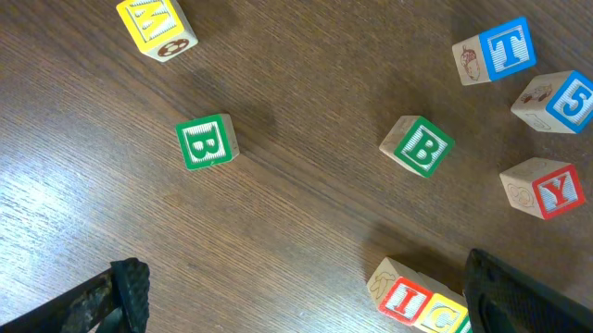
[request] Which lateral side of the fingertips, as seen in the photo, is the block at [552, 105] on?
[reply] right
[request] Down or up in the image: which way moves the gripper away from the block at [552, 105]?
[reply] down
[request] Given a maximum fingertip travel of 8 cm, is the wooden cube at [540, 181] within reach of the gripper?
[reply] No.
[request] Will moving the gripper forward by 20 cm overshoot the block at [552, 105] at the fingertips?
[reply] Yes.
